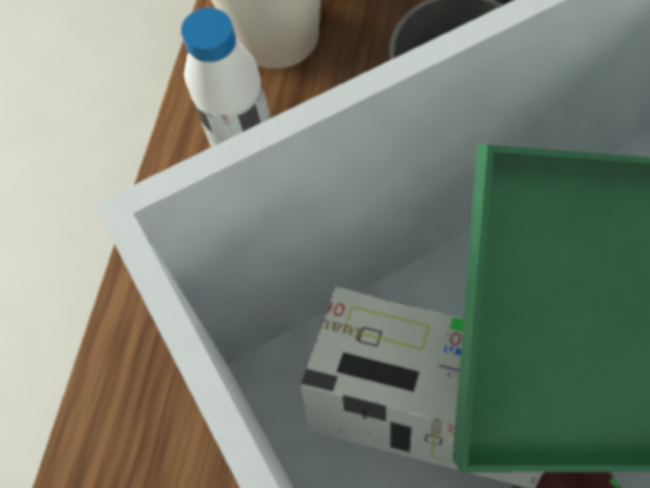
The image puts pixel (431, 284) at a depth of sixty-two centimetres.
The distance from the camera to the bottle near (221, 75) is fifty-seven centimetres.
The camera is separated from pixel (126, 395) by sixty-one centimetres.
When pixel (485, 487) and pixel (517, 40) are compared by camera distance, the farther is pixel (485, 487).
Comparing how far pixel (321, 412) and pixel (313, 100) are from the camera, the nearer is pixel (313, 100).
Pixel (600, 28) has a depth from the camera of forty-nine centimetres.
